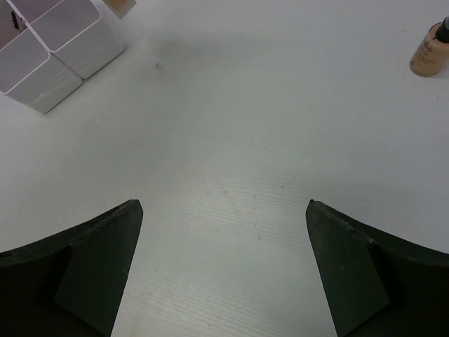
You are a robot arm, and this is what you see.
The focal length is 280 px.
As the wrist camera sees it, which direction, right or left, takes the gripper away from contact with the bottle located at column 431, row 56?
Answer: left
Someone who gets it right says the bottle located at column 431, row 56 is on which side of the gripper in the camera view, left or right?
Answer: right
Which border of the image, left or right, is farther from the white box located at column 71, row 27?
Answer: right
